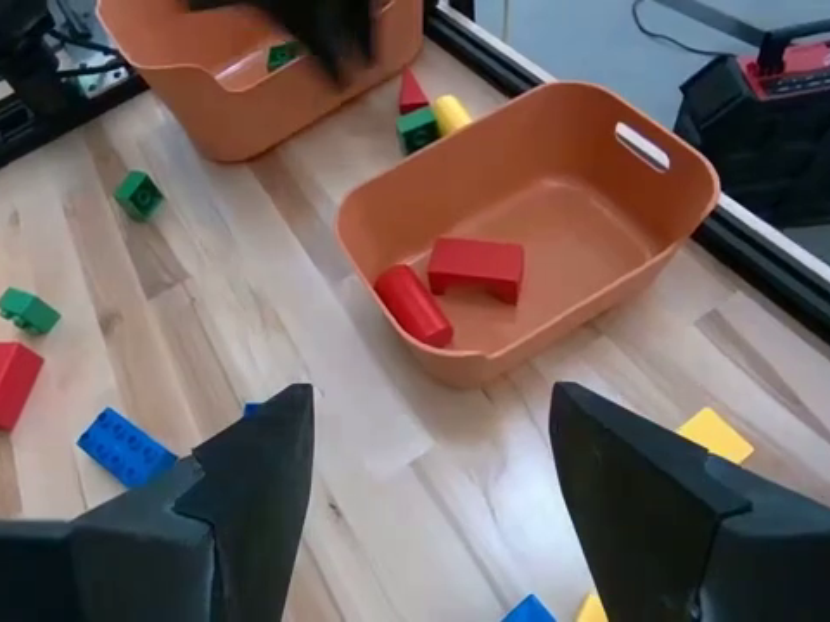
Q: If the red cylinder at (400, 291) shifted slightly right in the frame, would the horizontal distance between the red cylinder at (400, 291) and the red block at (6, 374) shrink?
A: no
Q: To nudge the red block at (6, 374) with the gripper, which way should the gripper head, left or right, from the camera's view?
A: left
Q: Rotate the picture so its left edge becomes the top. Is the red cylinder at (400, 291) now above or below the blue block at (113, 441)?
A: below
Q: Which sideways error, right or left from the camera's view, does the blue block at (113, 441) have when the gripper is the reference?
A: left
